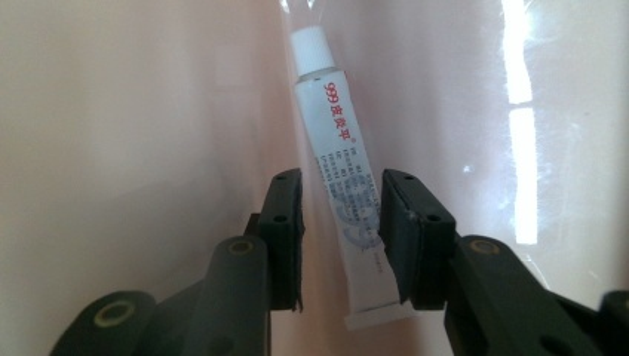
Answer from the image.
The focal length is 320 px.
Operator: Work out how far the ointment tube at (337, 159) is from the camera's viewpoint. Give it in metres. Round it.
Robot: It's 0.12 metres away.
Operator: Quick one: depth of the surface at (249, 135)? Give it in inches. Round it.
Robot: It's roughly 6 inches from the lens.
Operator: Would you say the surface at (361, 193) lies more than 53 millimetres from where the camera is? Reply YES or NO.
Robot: YES
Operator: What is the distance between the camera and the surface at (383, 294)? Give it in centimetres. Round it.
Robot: It's 13 centimetres away.
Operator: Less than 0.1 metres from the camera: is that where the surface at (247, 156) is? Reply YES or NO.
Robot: NO
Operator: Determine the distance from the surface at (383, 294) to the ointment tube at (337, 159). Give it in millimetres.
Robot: I get 60 millimetres.
